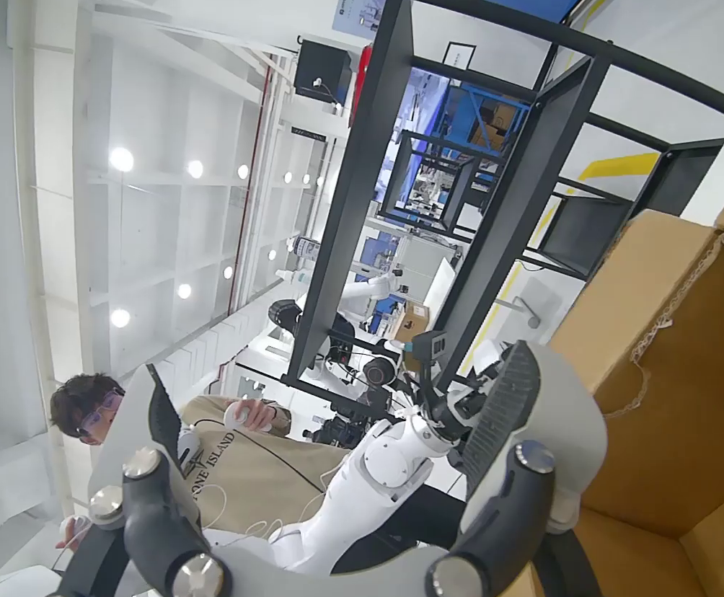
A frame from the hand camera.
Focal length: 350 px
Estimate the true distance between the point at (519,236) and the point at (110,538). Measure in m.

0.680

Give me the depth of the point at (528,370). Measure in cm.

8.9

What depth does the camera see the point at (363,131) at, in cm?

63.6

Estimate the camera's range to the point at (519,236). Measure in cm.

63.9

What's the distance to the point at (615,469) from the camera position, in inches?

10.5

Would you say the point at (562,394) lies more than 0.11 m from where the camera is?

No.

